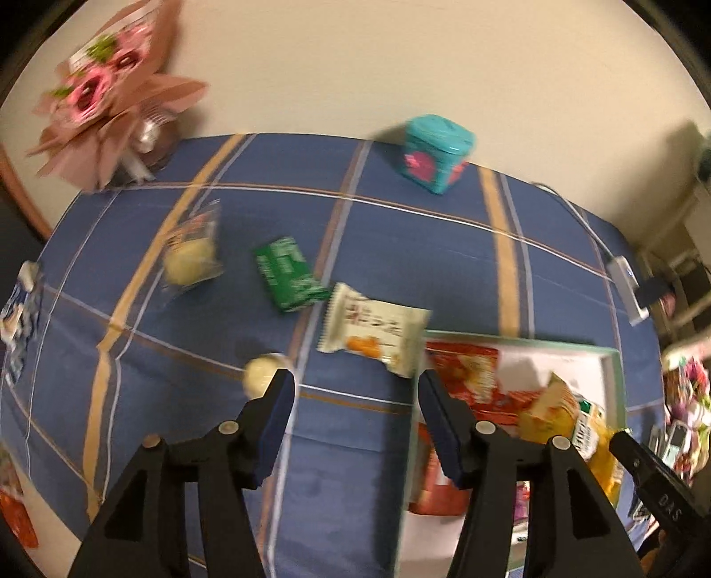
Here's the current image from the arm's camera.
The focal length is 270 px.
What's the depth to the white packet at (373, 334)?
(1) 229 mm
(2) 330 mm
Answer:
1
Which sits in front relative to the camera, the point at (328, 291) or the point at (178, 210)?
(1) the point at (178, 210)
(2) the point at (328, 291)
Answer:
2
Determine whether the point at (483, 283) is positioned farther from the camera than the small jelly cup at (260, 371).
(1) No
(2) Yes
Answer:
2
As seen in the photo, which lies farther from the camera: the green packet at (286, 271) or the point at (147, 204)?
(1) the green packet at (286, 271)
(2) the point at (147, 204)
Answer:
2
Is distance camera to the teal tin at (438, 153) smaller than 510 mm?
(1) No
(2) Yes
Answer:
2
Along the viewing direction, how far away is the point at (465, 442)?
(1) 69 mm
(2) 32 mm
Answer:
1
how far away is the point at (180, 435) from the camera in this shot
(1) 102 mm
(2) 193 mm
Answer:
2
